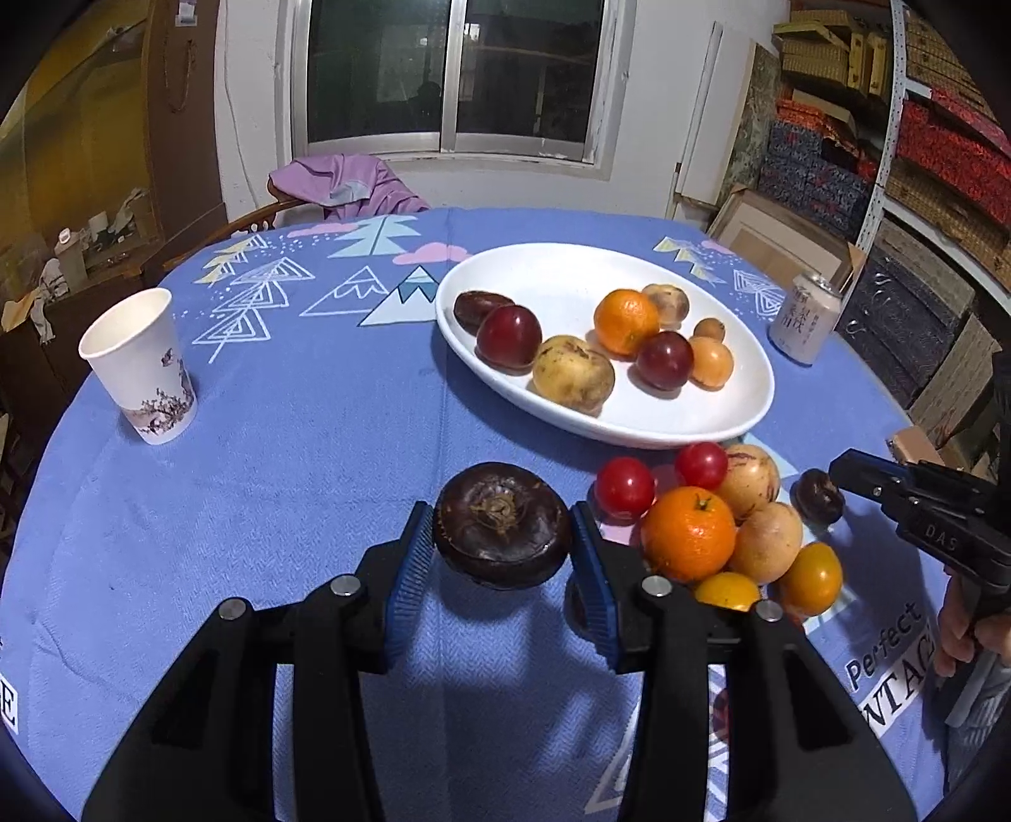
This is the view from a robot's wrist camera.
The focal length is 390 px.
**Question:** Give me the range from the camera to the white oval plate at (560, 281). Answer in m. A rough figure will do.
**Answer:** 0.34

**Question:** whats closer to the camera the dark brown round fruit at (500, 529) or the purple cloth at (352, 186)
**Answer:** dark brown round fruit

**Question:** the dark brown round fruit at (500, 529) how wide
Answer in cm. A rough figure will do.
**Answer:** 4

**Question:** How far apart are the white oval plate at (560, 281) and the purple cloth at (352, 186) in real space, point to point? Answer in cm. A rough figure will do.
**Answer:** 80

